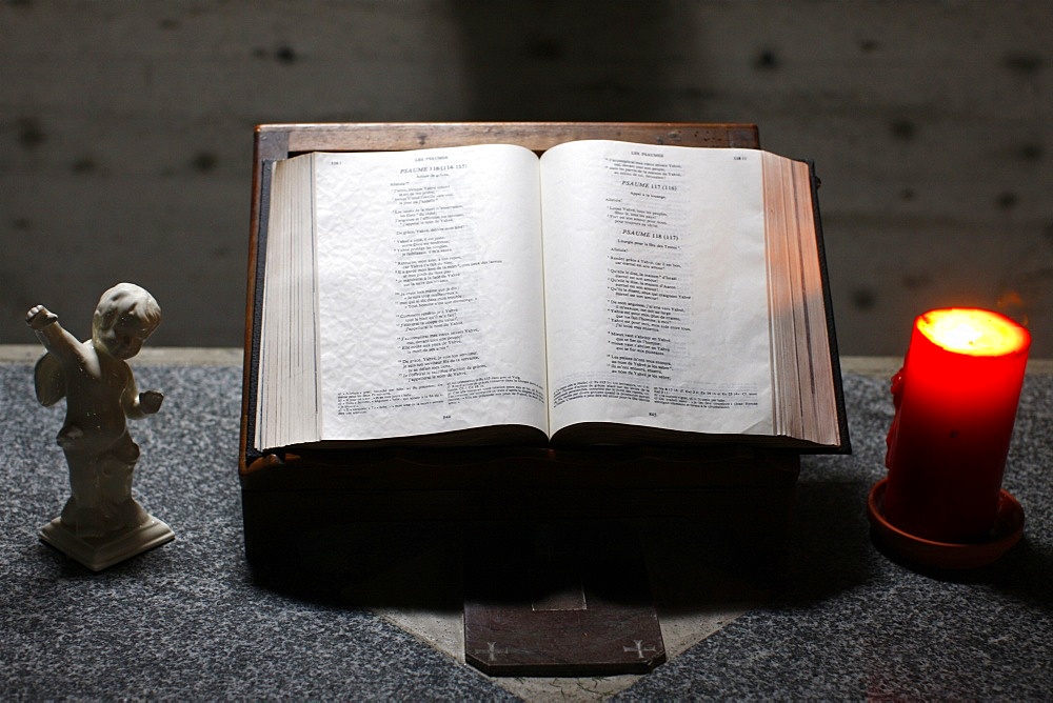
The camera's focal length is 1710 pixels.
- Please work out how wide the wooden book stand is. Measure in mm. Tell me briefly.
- About 385 mm across.
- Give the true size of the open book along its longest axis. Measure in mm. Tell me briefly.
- Estimated 331 mm.
